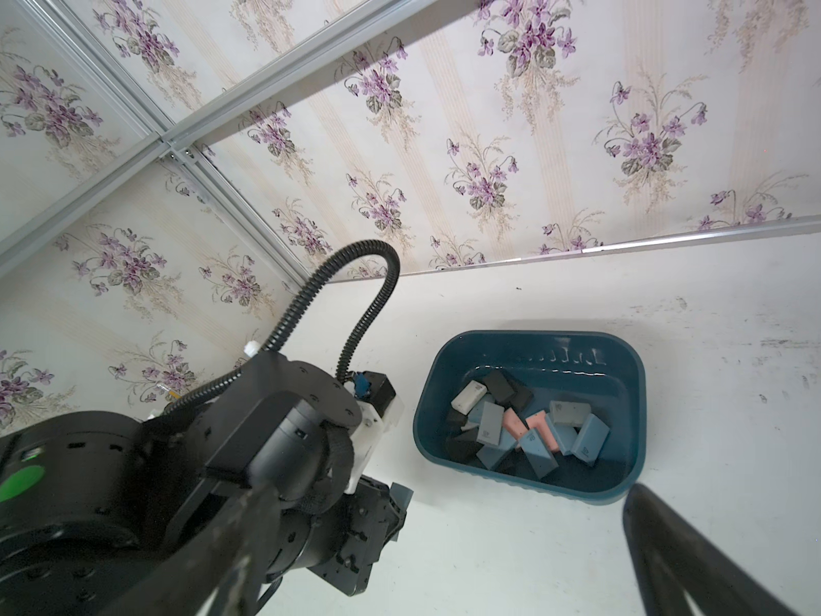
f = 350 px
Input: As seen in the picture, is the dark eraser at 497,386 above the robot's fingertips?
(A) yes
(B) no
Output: A
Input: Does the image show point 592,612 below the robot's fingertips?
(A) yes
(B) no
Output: A
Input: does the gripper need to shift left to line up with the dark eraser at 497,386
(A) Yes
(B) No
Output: B
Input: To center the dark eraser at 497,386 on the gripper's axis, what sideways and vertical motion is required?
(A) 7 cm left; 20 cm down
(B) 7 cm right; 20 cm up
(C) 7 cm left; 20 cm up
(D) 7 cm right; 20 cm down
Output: D
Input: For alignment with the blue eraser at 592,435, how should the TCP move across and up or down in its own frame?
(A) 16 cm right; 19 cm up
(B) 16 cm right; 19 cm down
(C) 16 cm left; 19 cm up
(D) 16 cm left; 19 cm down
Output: B
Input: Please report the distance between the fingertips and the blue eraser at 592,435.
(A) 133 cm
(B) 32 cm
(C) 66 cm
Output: B
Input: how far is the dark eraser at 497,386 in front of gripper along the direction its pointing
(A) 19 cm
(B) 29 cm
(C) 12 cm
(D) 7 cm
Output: B
